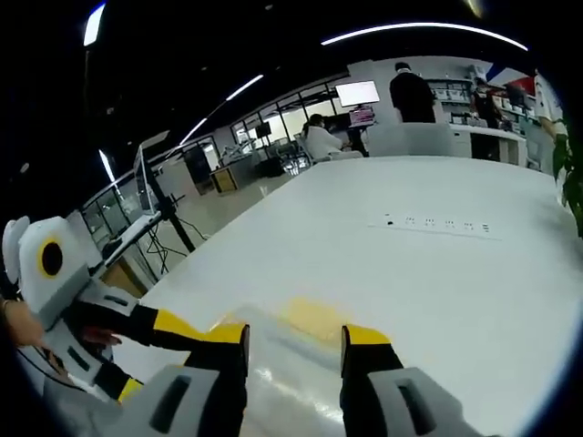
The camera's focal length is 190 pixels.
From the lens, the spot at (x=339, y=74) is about 3.24 m away.
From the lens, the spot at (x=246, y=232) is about 0.52 m away.
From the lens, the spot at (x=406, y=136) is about 0.69 m away.
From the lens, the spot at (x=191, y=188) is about 5.30 m away.
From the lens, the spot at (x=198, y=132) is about 4.77 m away.
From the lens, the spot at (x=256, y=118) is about 4.81 m away.
